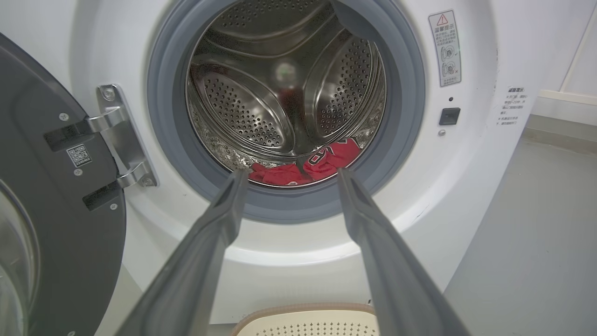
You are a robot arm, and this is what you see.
distance from camera to point [244, 96]? In meters, please. Digits only.
0.664
How far back from the lens is point [252, 31]? In meters, please. Digits only.
0.561
How far back from the lens is point [353, 64]? In meters, please. Digits only.
0.635
What is the distance between the camera and point [463, 249]? In meters, please. Digits only.
0.399
